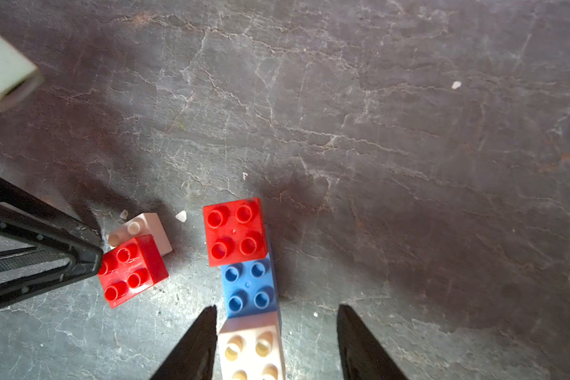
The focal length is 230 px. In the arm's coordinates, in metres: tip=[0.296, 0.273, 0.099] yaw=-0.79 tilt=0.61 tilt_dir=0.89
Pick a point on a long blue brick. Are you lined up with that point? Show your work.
Long blue brick: pixel (249, 285)
Spot straight below the gripper: (283, 277)
Gap right in the image ≈ -0.020 m
Gap up in the image ≈ 0.003 m
Image right, in the arm's axes = (cos(yaw), sin(yaw)) = (cos(-0.79), sin(-0.79)) = (0.704, -0.710)
Image up, in the arm's axes = (-sin(yaw), cos(yaw)) = (0.710, 0.704)
Move = gap right × image right + gap up × image up = -0.020 × (0.704, -0.710) + 0.003 × (0.710, 0.704) = (-0.012, 0.016) m
Target = tip + move = (0.296, 0.273) + (-0.012, 0.016) = (0.284, 0.289) m
Length of the move = √((-0.012)² + 0.016²) = 0.02000 m
Lined up (within 0.02 m)? 0.02000 ≥ 0.02, so no
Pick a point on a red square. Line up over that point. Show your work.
Red square: pixel (234, 232)
Spot straight below the gripper: (283, 277)
Gap right in the image ≈ -0.024 m
Gap up in the image ≈ 0.034 m
Image right, in the arm's axes = (cos(yaw), sin(yaw)) = (cos(-0.79), sin(-0.79)) = (0.704, -0.710)
Image up, in the arm's axes = (-sin(yaw), cos(yaw)) = (0.710, 0.704)
Move = gap right × image right + gap up × image up = -0.024 × (0.704, -0.710) + 0.034 × (0.710, 0.704) = (0.007, 0.041) m
Target = tip + move = (0.296, 0.273) + (0.007, 0.041) = (0.303, 0.314) m
Length of the move = √(0.007² + 0.041²) = 0.042 m
Already lined up (within 0.02 m)? 0.042 ≥ 0.02, so no
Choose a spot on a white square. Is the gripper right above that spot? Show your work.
White square: pixel (253, 358)
Spot straight below the gripper: (283, 277)
Gap right in the image ≈ -0.013 m
Gap up in the image ≈ -0.026 m
Image right, in the arm's axes = (cos(yaw), sin(yaw)) = (cos(-0.79), sin(-0.79)) = (0.704, -0.710)
Image up, in the arm's axes = (-sin(yaw), cos(yaw)) = (0.710, 0.704)
Move = gap right × image right + gap up × image up = -0.013 × (0.704, -0.710) + (-0.026) × (0.710, 0.704) = (-0.028, -0.009) m
Target = tip + move = (0.296, 0.273) + (-0.028, -0.009) = (0.268, 0.264) m
Length of the move = √((-0.028)² + (-0.009)²) = 0.029 m
Lined up (within 0.02 m)? 0.029 ≥ 0.02, so no
